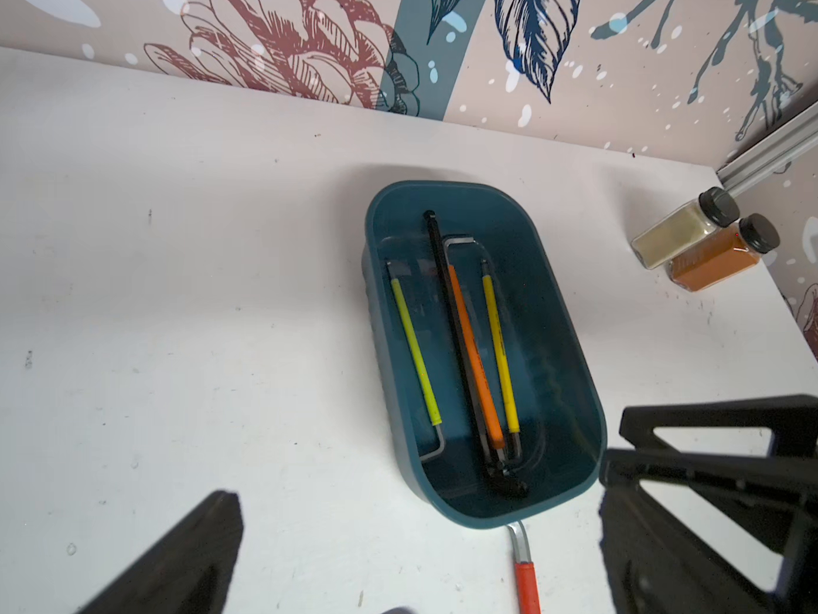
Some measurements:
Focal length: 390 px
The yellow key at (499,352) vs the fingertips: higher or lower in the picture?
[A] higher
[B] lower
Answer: [A]
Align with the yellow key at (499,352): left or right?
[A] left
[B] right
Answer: [B]
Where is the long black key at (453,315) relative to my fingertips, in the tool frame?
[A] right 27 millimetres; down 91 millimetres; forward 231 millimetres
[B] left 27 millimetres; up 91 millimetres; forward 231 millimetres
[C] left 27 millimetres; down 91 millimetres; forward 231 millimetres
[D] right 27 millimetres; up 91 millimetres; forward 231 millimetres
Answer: [A]
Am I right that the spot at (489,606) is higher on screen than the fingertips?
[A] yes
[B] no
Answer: [B]
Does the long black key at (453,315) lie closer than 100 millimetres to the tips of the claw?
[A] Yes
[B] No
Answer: [B]
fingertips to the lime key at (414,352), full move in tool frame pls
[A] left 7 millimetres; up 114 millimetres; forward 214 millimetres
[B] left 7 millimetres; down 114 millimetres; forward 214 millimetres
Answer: [B]
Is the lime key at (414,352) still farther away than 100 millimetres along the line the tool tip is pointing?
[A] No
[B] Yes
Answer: [B]
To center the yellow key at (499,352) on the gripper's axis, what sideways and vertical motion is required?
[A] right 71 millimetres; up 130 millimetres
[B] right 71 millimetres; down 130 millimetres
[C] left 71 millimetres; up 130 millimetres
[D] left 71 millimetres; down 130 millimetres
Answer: [B]
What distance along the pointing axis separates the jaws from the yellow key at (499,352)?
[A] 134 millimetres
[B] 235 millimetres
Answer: [B]
